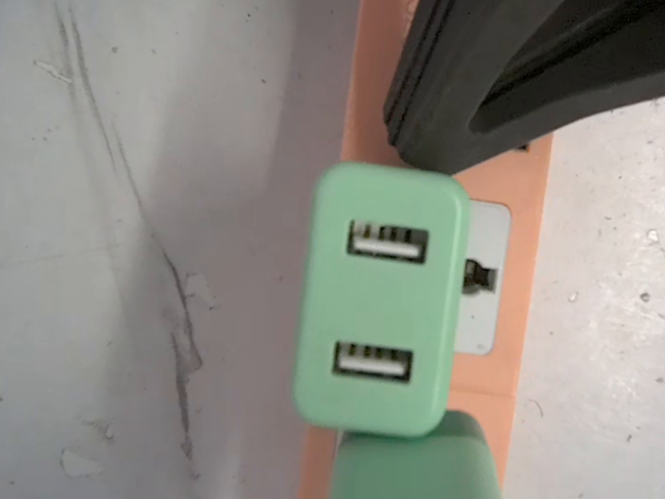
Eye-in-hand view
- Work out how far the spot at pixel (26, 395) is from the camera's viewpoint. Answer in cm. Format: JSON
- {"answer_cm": 18}
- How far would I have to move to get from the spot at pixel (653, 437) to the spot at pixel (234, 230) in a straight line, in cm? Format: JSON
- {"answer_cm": 14}
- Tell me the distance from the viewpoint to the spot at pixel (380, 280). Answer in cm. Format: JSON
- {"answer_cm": 10}
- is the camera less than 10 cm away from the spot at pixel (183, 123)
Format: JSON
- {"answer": false}
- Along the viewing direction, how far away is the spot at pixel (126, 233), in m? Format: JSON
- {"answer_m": 0.18}
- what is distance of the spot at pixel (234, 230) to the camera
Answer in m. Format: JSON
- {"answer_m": 0.18}
